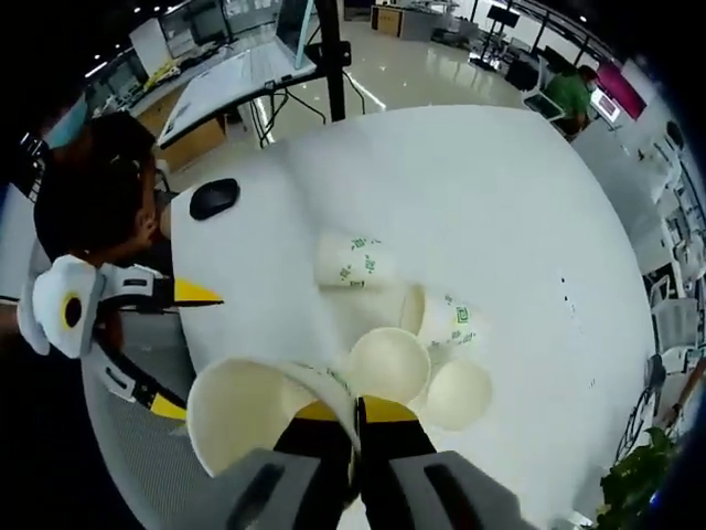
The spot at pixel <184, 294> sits 15.9 cm from the camera.
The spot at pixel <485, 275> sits 29.8 cm from the camera.
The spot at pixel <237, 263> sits 30.0 cm from the camera.
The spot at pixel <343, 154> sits 35.8 cm from the camera.
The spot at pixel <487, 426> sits 23.8 cm from the camera.
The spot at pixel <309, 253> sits 30.4 cm from the camera.
